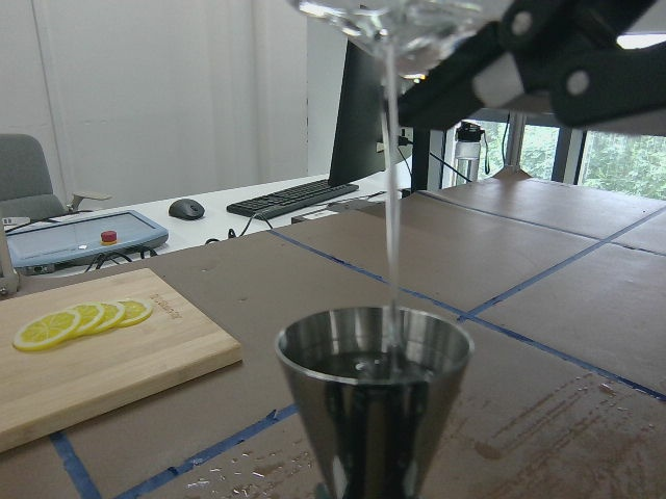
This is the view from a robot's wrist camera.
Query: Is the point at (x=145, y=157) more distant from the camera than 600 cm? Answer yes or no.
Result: no
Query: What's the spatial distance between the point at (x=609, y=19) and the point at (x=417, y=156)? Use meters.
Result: Around 1.082 m, point to point.
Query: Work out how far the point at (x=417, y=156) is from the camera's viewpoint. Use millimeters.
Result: 1167 mm from the camera.
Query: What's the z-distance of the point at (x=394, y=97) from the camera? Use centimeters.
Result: Around 13.7 cm.
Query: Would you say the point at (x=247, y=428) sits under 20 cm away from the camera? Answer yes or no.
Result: no
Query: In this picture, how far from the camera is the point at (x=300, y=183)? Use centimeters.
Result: Roughly 159.2 cm.
